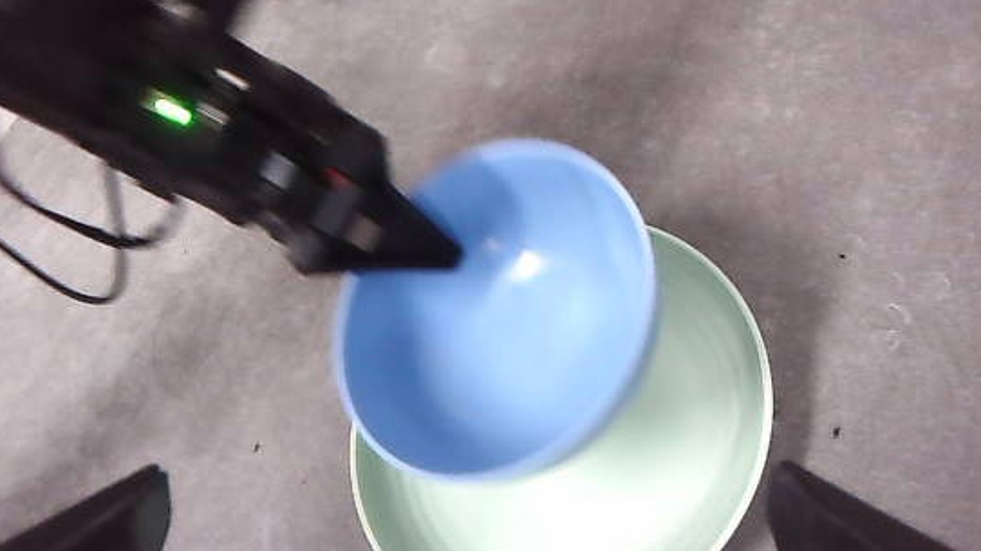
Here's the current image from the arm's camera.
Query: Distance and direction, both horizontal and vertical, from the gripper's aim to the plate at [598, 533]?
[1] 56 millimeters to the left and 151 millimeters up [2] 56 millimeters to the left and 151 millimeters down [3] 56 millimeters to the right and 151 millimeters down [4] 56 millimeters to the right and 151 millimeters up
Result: 3
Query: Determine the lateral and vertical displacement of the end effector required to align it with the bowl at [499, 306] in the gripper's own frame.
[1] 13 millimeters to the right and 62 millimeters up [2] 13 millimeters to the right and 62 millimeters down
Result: 2
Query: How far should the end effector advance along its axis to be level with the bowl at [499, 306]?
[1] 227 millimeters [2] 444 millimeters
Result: 1
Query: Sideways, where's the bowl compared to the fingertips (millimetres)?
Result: 13 millimeters to the right
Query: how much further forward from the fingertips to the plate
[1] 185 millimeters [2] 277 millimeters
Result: 1
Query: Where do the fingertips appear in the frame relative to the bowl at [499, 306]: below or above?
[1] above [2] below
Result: 2
